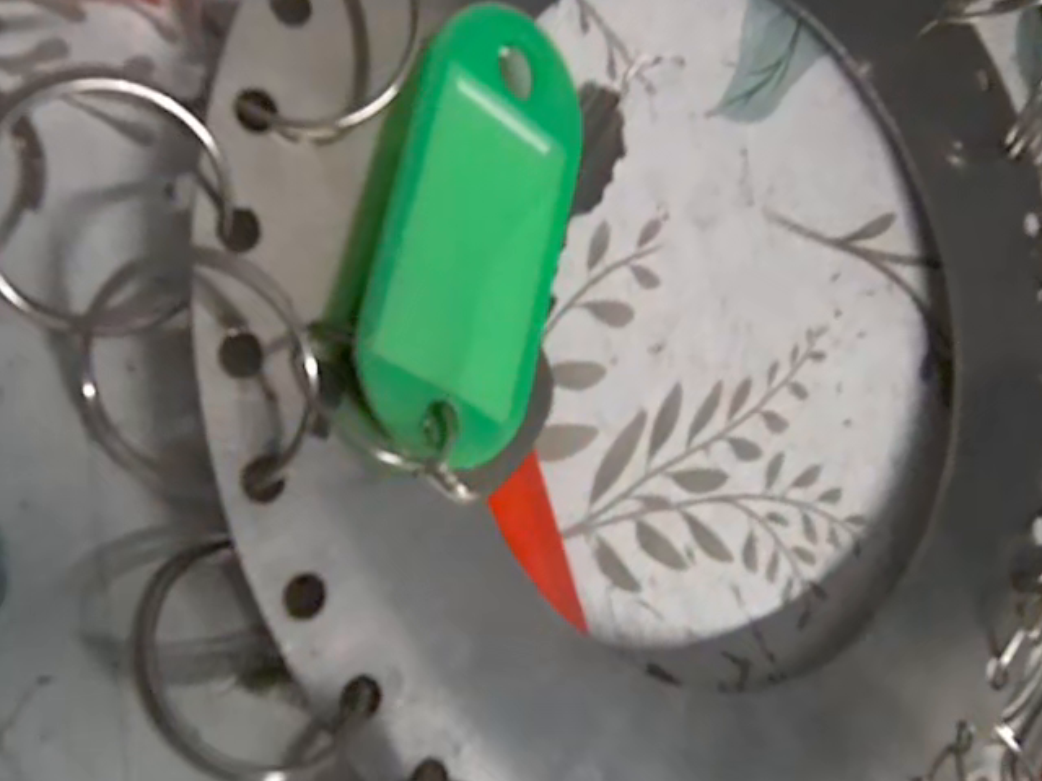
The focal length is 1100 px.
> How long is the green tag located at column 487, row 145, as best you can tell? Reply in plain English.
Somewhere around 4.8 cm.
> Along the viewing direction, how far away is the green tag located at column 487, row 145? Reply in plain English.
I'd estimate 11.9 cm.
